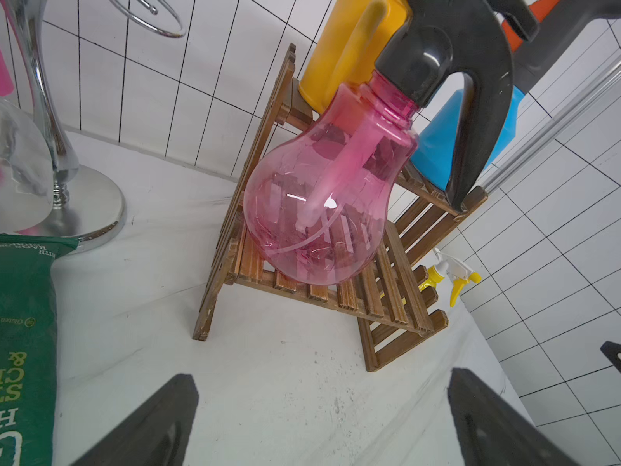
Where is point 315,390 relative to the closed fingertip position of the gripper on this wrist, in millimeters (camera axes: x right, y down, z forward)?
(7, 163, 283)

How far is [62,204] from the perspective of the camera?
334 mm

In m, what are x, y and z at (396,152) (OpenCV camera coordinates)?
(0.065, -0.057, 0.196)

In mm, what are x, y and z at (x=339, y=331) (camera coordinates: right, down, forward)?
(52, 165, 466)

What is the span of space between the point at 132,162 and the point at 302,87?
13.69 inches

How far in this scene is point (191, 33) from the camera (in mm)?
389

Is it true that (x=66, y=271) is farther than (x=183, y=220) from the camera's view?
No

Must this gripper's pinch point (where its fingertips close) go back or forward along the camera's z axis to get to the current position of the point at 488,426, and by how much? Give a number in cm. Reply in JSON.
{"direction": "back", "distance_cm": 2.4}

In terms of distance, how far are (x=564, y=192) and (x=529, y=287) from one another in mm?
238

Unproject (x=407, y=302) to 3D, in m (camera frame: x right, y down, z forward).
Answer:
(0.137, 0.092, 0.368)

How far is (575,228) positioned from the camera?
2.021 ft

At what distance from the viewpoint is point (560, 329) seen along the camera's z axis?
0.608 meters

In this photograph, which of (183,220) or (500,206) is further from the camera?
(500,206)

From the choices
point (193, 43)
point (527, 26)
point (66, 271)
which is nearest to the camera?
point (527, 26)

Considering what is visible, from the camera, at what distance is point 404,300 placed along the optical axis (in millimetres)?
376

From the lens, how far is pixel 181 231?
0.425 metres

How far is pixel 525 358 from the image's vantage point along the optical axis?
0.650 metres

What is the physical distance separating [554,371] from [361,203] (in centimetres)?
72.8

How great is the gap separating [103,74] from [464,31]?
505mm

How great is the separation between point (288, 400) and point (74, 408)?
22.6 cm

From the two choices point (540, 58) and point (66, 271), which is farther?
point (66, 271)

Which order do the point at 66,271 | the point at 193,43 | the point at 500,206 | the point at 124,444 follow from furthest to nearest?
1. the point at 500,206
2. the point at 193,43
3. the point at 66,271
4. the point at 124,444

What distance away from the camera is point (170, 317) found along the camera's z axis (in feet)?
1.105

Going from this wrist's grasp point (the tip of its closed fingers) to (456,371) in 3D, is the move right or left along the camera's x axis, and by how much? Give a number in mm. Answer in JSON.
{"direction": "right", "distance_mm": 50}

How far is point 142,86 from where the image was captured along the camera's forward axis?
0.436 m

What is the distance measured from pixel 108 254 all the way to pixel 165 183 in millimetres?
164

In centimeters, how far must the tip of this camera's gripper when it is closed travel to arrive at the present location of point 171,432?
4.7
